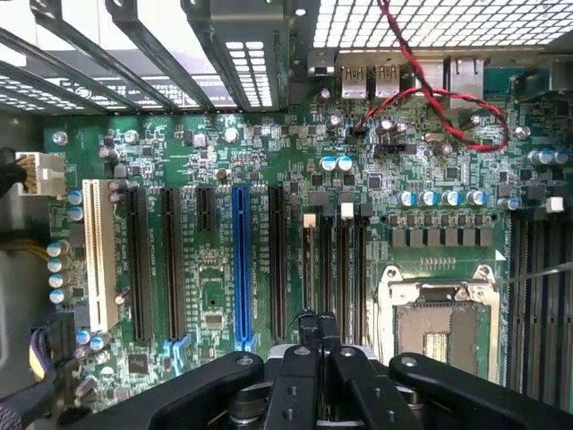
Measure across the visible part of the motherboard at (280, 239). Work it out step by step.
Real span: about 26.7 cm
Edge pixels: (54, 254), (510, 224)
Span in pixels = sqrt((510 - 54)^2 + (254 - 224)^2) = 457 px
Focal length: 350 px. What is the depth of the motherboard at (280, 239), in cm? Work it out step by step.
Depth = focal length * real span / span in pixels = 350 * 26.7 / 457 = 20.4 cm
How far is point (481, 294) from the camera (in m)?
0.206
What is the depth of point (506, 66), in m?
0.187
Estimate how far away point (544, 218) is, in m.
0.192
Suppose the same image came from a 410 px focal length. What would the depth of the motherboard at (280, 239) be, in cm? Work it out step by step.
Depth = focal length * real span / span in pixels = 410 * 26.7 / 457 = 24.0 cm
